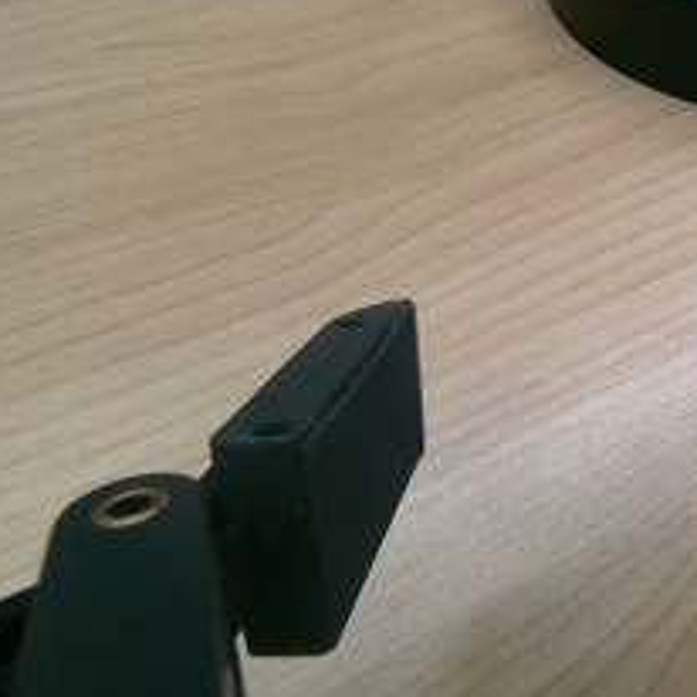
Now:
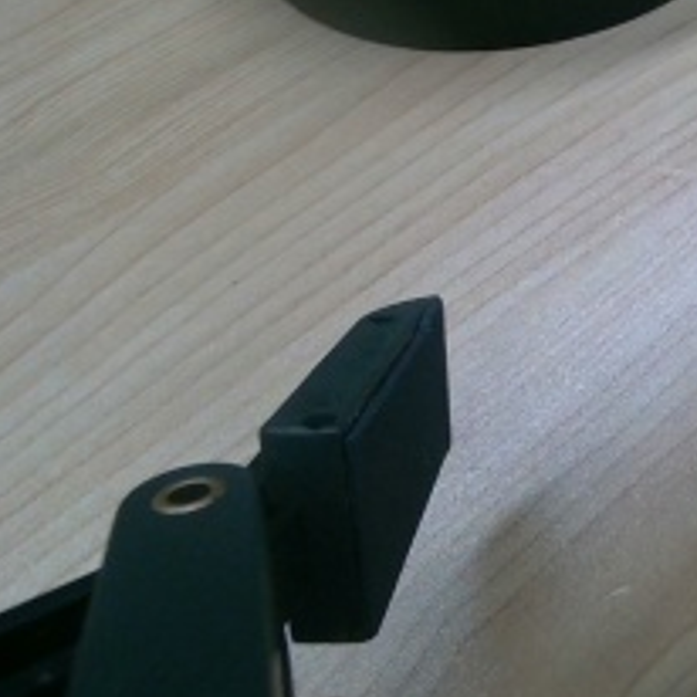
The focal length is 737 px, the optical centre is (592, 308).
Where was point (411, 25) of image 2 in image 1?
[688, 79]
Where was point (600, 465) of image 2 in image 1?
out of view
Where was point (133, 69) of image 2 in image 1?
[440, 63]
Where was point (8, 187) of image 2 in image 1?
[334, 137]
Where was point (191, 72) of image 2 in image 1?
[488, 77]
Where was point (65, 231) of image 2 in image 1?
[381, 183]
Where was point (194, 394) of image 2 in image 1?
[488, 339]
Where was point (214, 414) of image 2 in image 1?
[505, 360]
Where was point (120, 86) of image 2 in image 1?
[428, 75]
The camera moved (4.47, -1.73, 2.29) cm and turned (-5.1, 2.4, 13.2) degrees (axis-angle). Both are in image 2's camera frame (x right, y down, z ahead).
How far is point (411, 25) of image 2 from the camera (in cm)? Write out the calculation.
Same point in image 1: (688, 79)
Lens distortion: small
Corrected for the turn = (688, 79) rotated by (5.1, -2.4, -13.2) degrees = (596, -7)
Disparity in x = 596 - 411 = 185 px
Pixels from centre = 596 - 592 = 4 px
Depth = (focal length * move right - pixels from centre * move ahead) / disparity = (737 * 4.47 - 4 * 2.29) / 185 = (3294.39 - 9.16) / 185 = 3285.23 / 185 = 17.8 cm
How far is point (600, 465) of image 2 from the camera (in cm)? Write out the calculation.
Same point in image 1: out of view, so can't triangulate
Estimated depth ≈ 12.3 cm
